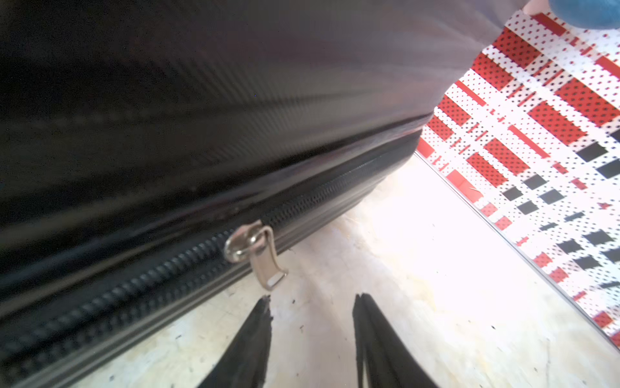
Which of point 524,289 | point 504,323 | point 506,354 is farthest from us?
point 524,289

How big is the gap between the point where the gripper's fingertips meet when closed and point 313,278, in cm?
9.6

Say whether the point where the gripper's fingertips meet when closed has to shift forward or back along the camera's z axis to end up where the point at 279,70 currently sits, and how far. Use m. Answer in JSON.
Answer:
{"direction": "back", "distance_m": 0.040}

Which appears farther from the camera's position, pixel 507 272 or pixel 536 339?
pixel 507 272

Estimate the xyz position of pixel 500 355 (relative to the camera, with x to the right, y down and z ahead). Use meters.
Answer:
(0.196, 0.157, 0.223)

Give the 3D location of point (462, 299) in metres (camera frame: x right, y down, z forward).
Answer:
(0.173, 0.113, 0.246)

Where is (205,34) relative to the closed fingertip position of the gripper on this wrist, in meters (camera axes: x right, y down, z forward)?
(-0.022, -0.081, -0.050)

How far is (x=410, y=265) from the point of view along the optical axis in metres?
0.242

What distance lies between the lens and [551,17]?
277mm

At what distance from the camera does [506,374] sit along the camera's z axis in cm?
21.3

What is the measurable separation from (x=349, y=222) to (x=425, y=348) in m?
0.125

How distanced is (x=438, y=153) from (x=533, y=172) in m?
0.136

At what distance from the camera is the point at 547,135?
1.029 ft

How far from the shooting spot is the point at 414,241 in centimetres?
26.8

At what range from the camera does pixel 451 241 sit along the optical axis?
298mm

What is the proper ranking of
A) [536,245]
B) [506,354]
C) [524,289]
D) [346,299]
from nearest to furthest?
[346,299]
[506,354]
[524,289]
[536,245]

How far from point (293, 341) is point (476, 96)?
0.421 meters

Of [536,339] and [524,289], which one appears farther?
[524,289]

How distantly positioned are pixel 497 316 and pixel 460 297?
0.180ft

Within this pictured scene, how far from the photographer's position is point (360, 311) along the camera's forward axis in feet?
0.295

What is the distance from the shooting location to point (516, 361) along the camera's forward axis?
22.7 centimetres

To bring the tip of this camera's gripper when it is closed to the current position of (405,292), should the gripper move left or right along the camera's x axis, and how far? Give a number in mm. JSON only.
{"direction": "right", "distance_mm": 95}

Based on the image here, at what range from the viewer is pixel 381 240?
246 mm

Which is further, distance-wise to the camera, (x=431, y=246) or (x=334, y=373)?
(x=431, y=246)

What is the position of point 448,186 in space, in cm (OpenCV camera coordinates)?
(24.9, -0.9, 39.0)

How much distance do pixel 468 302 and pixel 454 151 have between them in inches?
10.08

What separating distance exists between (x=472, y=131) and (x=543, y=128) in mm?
85
